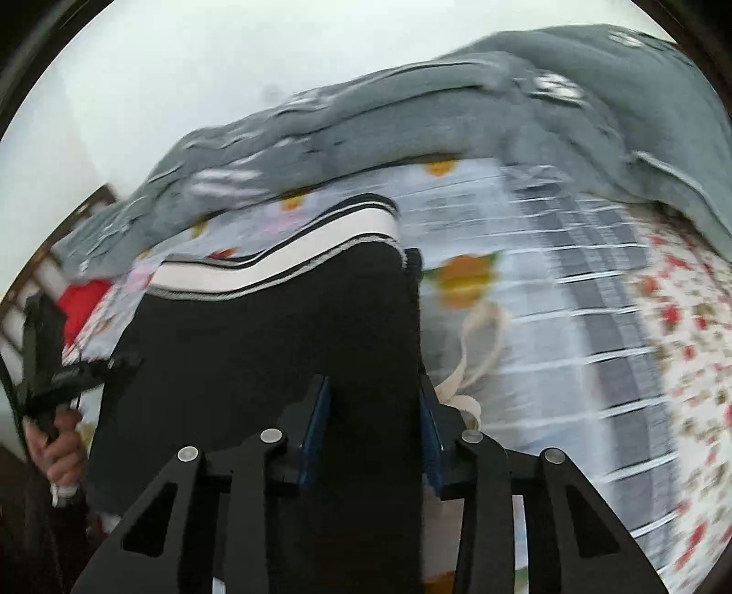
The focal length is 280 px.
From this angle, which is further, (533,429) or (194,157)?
(194,157)

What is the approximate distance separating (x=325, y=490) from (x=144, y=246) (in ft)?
2.713

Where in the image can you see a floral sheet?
(677, 329)

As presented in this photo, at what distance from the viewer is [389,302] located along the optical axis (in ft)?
0.415

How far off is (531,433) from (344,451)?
3.70 inches

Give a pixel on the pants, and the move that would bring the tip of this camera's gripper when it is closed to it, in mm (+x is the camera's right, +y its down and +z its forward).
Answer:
(275,357), offset (-49, -14, 4)

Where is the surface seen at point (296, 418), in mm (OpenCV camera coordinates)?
(-24, 35, 85)

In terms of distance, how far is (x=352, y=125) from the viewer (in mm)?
330

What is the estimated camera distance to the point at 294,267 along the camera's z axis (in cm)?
16.9

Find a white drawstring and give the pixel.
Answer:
(481, 347)

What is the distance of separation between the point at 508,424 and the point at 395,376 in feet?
0.237

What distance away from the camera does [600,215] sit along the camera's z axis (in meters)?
0.212

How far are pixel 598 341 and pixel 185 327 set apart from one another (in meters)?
0.309

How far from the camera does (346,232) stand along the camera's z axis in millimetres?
162

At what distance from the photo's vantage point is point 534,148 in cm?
27.4

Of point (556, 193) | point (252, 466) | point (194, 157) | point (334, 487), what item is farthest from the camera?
point (194, 157)

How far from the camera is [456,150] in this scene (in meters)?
0.330

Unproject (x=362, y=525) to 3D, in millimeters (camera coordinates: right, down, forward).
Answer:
(-3, 77, 80)

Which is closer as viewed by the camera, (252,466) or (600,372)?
(252,466)

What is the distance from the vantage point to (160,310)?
0.227 m
